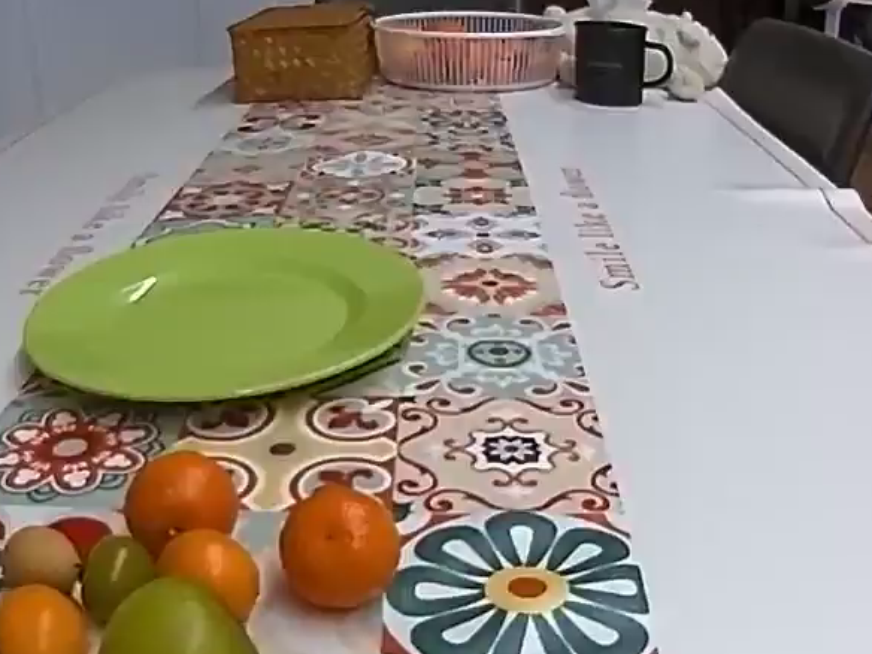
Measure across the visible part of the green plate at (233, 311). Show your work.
Physical size ≈ 21.7 cm
Edge pixels: (22, 341), (422, 287)
Size in the image = √((422 − 22)² + (341 − 287)²) = 404 px
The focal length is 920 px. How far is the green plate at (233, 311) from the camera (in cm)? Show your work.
Depth = focal length × physical size / size in the image = 920 × 21.7 / 404 = 49.4 cm
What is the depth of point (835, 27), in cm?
182.2
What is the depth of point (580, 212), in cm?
65.7
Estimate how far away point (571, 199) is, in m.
0.688
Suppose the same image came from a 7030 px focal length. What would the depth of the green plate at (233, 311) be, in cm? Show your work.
Depth = focal length × physical size / size in the image = 7030 × 21.7 / 404 = 377.6 cm
